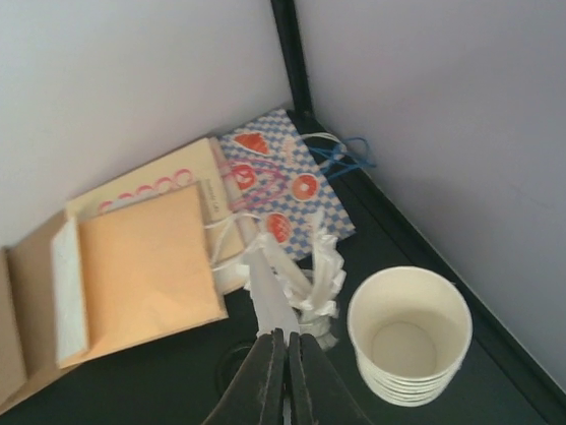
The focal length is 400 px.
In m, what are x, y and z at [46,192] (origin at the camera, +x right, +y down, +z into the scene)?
(-0.390, -0.033, 0.642)

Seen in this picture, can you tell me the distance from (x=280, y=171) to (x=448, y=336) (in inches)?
15.21

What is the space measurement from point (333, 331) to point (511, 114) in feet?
1.08

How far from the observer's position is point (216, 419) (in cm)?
5.6

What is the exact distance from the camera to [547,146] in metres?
0.32

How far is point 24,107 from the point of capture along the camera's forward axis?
530 mm

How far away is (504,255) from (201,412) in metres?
0.42

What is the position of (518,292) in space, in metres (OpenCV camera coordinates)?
(0.273, 0.092, 0.462)

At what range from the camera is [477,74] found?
1.143ft

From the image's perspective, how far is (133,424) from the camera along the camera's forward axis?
52.0cm

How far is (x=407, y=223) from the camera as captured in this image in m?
0.63

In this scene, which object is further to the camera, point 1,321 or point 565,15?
point 1,321

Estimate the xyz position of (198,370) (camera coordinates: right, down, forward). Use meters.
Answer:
(-0.116, 0.217, 0.540)

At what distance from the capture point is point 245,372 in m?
0.07

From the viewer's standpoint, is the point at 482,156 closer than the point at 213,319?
Yes

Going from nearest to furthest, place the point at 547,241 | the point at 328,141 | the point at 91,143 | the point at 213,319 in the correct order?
1. the point at 547,241
2. the point at 213,319
3. the point at 91,143
4. the point at 328,141

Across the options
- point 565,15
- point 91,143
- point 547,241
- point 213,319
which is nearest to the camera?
point 565,15

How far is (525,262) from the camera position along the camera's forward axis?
0.42 m

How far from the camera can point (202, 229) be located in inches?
22.85

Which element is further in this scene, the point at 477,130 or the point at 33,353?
the point at 33,353

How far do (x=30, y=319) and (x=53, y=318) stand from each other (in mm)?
43

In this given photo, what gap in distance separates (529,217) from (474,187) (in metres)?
0.07

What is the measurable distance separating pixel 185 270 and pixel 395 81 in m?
0.37
